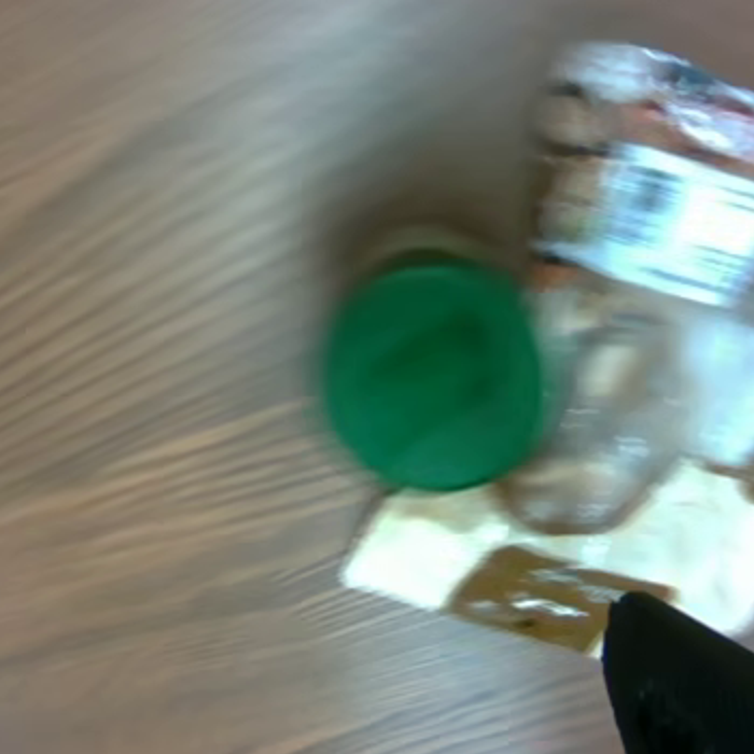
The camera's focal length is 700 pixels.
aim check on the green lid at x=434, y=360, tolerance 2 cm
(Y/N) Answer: N.
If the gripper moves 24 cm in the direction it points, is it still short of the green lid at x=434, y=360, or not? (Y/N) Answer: N.
